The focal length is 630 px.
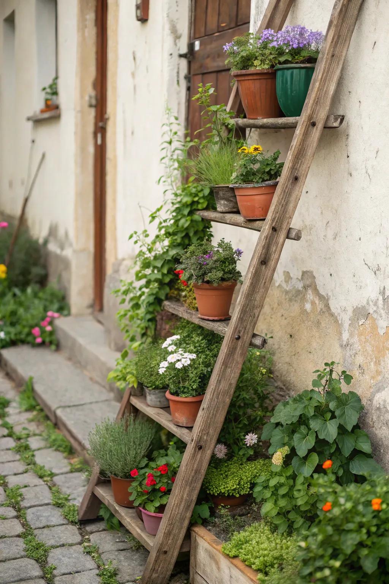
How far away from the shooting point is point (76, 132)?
609 centimetres

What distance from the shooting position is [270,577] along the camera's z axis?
2334 millimetres

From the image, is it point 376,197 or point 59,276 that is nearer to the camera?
point 376,197

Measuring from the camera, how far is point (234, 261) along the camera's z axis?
296cm

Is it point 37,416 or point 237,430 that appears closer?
point 237,430

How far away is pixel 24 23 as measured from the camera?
7719 millimetres

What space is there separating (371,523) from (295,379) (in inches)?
46.9

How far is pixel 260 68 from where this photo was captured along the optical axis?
9.14 feet

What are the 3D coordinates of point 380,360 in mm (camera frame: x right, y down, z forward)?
(776, 286, 2615)

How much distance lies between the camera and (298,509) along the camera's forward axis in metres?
2.55

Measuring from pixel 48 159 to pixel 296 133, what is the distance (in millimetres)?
5189

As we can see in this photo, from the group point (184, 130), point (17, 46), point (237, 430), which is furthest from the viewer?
point (17, 46)

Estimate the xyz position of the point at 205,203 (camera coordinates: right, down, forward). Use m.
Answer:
(0.06, -0.49, 3.47)

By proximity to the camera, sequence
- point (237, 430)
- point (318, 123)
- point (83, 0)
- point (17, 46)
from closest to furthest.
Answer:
point (318, 123)
point (237, 430)
point (83, 0)
point (17, 46)

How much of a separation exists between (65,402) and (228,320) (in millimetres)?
2245

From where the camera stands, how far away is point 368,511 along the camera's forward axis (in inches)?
81.5

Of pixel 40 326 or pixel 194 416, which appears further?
pixel 40 326

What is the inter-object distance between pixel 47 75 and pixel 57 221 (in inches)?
74.9

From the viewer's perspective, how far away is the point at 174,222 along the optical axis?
3.57m

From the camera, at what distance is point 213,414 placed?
2.69m

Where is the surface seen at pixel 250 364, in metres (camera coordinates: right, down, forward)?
(0.29, 0.37, 3.21)

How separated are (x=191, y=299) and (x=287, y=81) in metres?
1.17

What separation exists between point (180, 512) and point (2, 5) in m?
8.31
